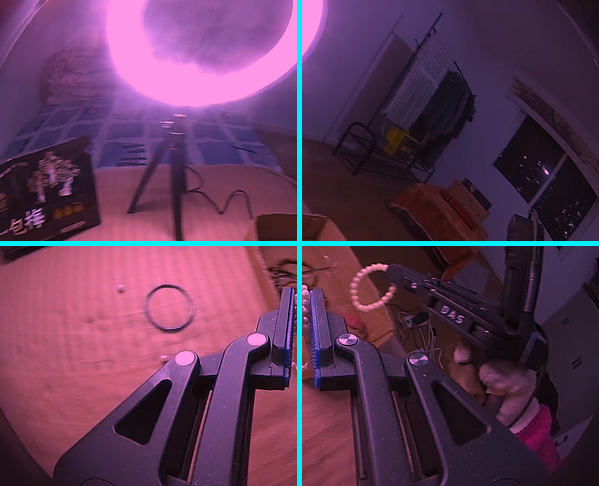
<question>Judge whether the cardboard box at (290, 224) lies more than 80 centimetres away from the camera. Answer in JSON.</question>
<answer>{"result": false}</answer>
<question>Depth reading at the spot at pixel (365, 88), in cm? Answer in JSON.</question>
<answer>{"result_cm": 176.4}</answer>
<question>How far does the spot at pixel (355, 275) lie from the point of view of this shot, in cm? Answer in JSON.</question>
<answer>{"result_cm": 40.6}</answer>
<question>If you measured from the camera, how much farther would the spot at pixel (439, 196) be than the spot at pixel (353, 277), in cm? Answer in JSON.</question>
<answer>{"result_cm": 116.1}</answer>
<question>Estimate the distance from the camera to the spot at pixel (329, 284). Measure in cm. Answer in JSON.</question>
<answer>{"result_cm": 41.8}</answer>
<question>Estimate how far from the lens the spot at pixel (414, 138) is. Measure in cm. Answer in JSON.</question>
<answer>{"result_cm": 195.3}</answer>
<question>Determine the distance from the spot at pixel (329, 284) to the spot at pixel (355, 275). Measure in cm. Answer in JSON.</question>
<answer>{"result_cm": 4.9}</answer>
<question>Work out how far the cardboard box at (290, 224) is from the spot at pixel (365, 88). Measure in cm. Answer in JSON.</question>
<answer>{"result_cm": 199.8}</answer>
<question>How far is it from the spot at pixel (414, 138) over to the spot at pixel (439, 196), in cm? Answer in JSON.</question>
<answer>{"result_cm": 76.7}</answer>
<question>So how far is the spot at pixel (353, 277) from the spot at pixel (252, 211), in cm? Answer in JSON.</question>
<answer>{"result_cm": 24.4}</answer>
